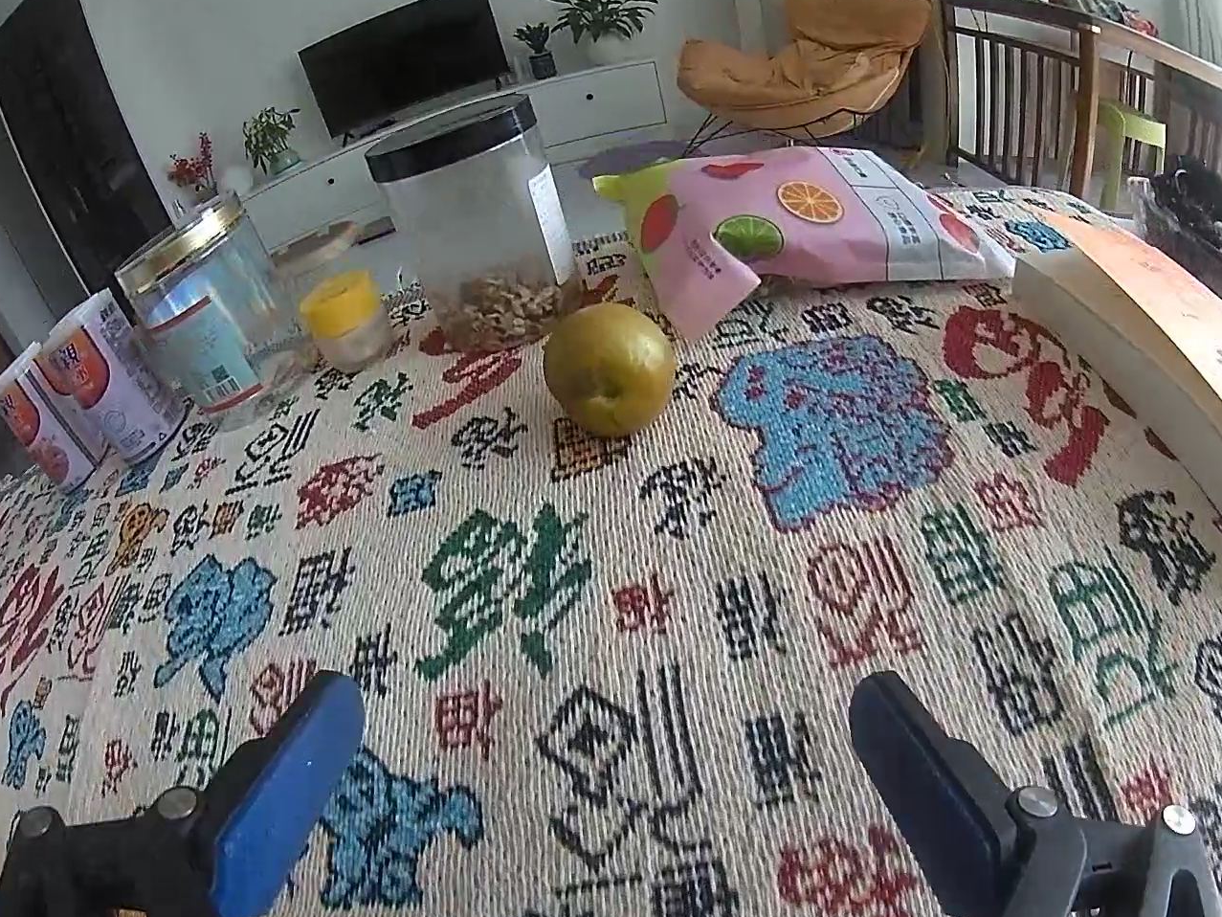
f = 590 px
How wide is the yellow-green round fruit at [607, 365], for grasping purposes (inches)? Something like 1.8in.
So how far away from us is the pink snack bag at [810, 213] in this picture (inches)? 9.2in from the camera.
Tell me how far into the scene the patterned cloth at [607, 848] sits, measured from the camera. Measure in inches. About 5.1in from the camera.
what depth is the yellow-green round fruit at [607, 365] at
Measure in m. 0.199m.
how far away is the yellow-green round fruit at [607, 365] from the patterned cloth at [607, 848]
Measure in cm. About 15.1cm, straight-line.
